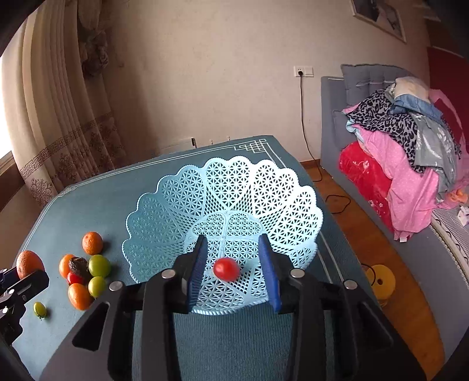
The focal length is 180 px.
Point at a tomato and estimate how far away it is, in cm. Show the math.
Location: (226, 269)
Edge pixels: (213, 266), (240, 273)
Size in the image = √((240 − 213)² + (273 − 266)²) = 28 px
Actual size ≈ 2.7 cm
Depth = focal length × actual size ÷ size in the image = 180 × 2.7 ÷ 28 = 17.4 cm
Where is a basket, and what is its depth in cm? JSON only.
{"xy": [263, 188], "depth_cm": 25.3}
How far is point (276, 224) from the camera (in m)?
0.219
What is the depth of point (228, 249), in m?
0.207
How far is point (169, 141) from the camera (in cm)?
135.0
